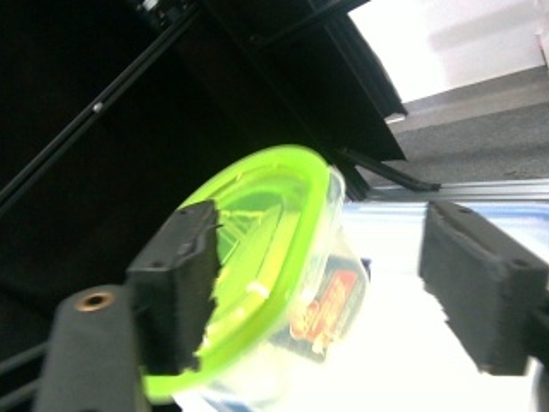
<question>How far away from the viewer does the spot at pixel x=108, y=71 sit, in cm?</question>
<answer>110.0cm or so.</answer>
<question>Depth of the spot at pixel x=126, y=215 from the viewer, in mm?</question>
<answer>Looks like 1183mm.</answer>
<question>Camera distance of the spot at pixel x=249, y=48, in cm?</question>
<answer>The camera is 123.3cm from the spot at pixel x=249, y=48.</answer>
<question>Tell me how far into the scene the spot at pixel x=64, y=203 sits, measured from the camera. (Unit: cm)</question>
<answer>Around 108.0cm.</answer>
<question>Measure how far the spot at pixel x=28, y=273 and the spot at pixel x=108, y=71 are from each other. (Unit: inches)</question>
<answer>Roughly 24.3in.</answer>
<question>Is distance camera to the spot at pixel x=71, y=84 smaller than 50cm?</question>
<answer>Nope.</answer>
